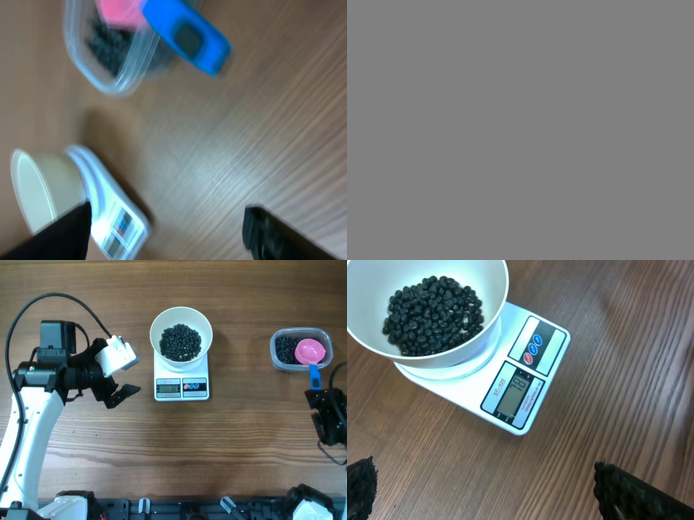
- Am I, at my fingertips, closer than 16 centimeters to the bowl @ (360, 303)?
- No
